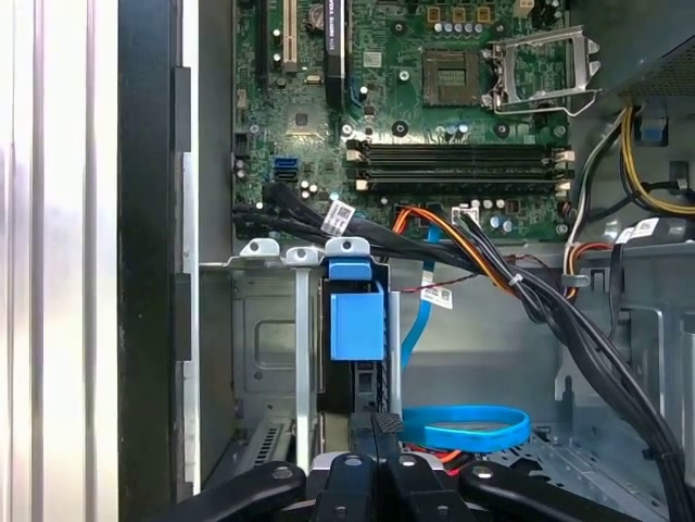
Operator: Camera distance of the spot at 354,383 (centimeters)? Number only.
Robot: 17.3
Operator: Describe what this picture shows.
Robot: A black gripper reaches into an open computer case containing a circuit board, bundled cables and a metal bay with a blue plastic part.
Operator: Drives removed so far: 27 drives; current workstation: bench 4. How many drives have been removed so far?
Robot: 27 drives
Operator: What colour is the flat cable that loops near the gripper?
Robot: The flat looped cable is bright blue.
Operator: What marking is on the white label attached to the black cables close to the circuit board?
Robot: A square black-and-white printed code
